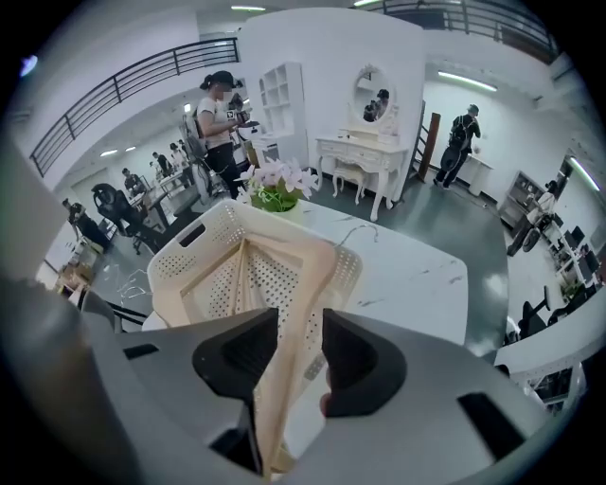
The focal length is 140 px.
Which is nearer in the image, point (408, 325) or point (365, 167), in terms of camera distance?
point (408, 325)

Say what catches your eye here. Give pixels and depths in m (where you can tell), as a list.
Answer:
- hanger [317,255]
- basket [180,276]: 0.277 m
- white marbled table [406,276]: 0.299 m

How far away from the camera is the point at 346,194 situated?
1.919m

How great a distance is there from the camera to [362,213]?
5.420 ft

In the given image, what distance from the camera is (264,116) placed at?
7.819 feet

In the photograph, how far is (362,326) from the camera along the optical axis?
0.246ft

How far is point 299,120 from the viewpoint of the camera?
6.320 ft

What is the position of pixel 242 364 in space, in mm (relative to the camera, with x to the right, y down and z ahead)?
(-33, 69, 61)

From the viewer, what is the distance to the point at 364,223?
43.5 centimetres

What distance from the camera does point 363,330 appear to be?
70 millimetres

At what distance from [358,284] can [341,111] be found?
7.195 feet

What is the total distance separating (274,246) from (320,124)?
2340 mm

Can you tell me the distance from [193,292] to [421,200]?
109.36 inches

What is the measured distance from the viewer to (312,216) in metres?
0.479

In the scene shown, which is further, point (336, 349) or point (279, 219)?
point (279, 219)

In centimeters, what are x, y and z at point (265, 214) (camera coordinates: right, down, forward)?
(-7.2, -5.0, 27.2)

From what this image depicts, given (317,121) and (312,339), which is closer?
(312,339)

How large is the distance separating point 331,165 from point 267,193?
2023 millimetres
